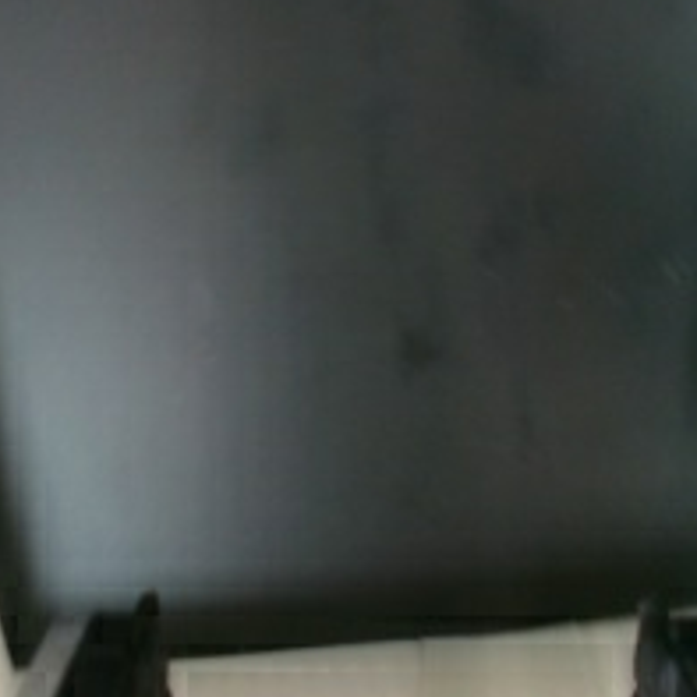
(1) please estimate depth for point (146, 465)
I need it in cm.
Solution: About 18.3 centimeters.
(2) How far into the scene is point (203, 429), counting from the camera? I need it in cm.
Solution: About 17.8 centimeters.
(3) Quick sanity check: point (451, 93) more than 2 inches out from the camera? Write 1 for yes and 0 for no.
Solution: 1
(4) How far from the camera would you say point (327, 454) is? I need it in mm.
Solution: About 176 millimeters.
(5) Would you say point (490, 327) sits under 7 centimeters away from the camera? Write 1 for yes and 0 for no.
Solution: 0
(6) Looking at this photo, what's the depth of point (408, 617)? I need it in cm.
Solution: About 19.0 centimeters.
